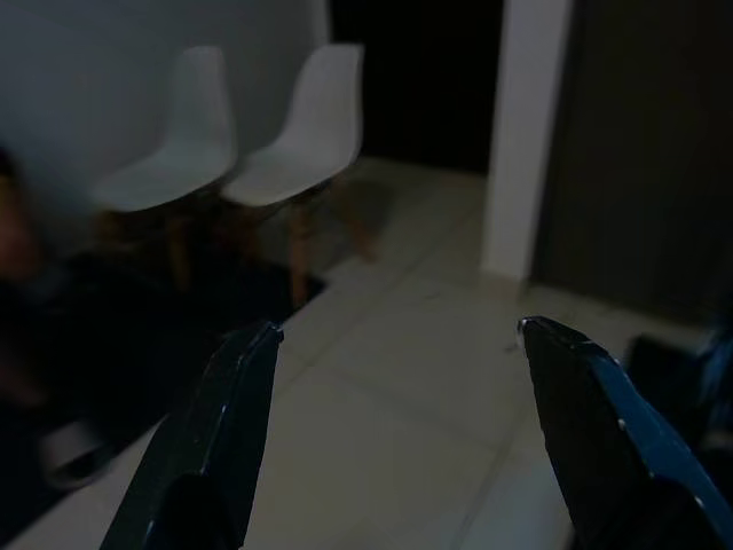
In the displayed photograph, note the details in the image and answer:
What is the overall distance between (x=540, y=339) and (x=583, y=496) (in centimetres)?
3.3

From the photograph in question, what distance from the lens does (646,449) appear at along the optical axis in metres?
0.067

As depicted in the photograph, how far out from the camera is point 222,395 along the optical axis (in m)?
0.077

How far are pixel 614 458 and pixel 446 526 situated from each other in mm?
955

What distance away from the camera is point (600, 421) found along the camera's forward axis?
3.00 inches

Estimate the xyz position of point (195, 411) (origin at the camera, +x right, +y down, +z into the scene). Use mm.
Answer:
(-28, 22, 74)

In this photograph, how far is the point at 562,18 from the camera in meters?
1.021

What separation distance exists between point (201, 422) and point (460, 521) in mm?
974

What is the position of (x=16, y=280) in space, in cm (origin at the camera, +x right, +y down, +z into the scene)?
(-67.7, 1.2, 88.6)

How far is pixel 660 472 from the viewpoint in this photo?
0.212 ft

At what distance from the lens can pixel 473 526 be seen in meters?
0.898

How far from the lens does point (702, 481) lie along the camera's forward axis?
0.063 meters

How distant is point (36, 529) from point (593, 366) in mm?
1215

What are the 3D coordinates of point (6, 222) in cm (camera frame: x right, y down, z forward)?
(-68.6, -9.6, 87.4)

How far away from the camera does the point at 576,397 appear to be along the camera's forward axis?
0.275ft

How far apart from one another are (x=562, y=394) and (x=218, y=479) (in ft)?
0.208

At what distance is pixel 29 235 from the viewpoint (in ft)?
2.927
